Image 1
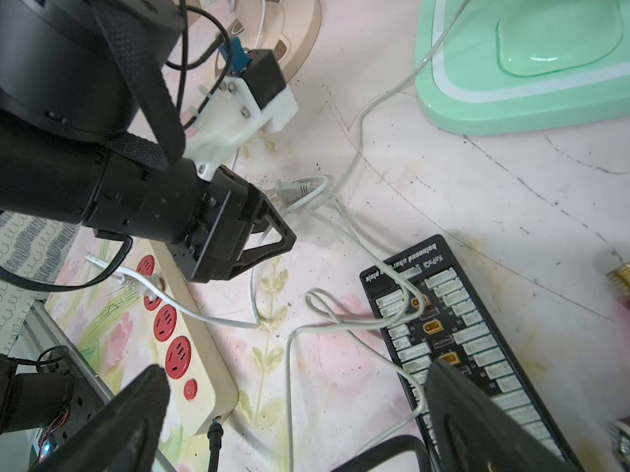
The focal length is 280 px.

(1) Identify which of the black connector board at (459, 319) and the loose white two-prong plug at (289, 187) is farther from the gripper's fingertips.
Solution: the loose white two-prong plug
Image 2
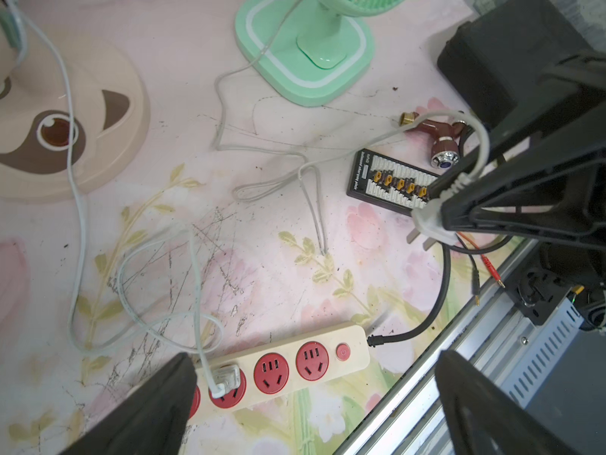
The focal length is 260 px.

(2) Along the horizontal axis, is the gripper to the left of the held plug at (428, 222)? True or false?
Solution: true
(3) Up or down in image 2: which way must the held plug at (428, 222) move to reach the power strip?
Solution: down
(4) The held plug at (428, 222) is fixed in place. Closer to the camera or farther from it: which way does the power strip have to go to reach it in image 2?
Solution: closer
